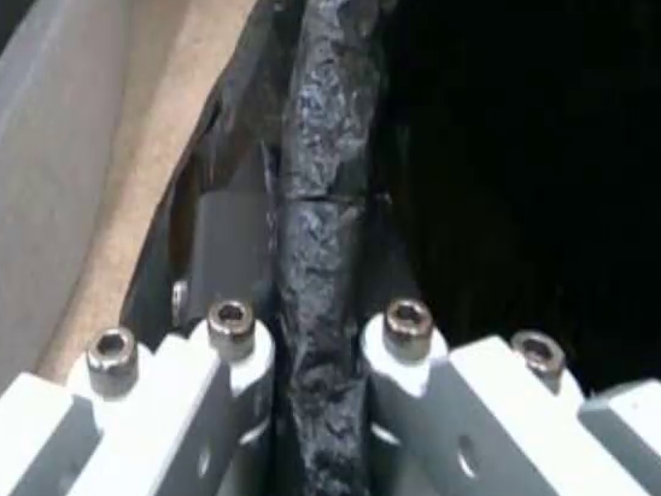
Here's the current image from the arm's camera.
Question: How far apart are the spot at pixel (99, 99) and the spot at pixel (639, 162) in real space, point to point (cm)? Don't use digits.
Answer: Fifty-nine centimetres

Question: Which sits closer to the camera, the spot at pixel (99, 99) or the spot at pixel (34, 51), in this frame?
Answer: The spot at pixel (34, 51)

Question: The spot at pixel (461, 114) closer than the spot at pixel (18, 168)?
Answer: Yes

Question: Need depth of the spot at pixel (310, 85) from the camera. Report lengths in cm. Don't use digits.
Answer: Ten centimetres

